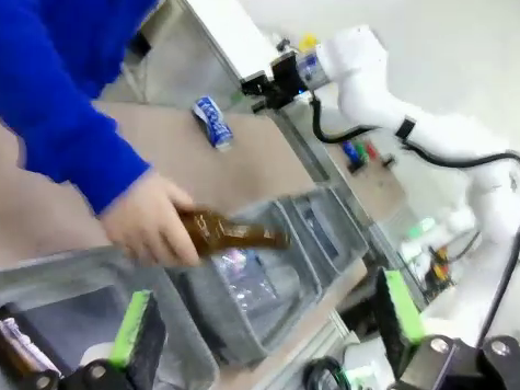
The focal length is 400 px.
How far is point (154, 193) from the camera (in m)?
0.418
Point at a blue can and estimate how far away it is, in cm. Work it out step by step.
Location: (214, 122)
Endpoints: (199, 98), (227, 147)
Apparent size = sqrt((227 - 199)^2 + (147 - 98)^2) = 56 px
True size ≈ 13.9 cm
Depth = focal length * true size / apparent size = 400 * 13.9 / 56 = 99.3 cm
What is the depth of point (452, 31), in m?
2.909
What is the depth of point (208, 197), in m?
0.830
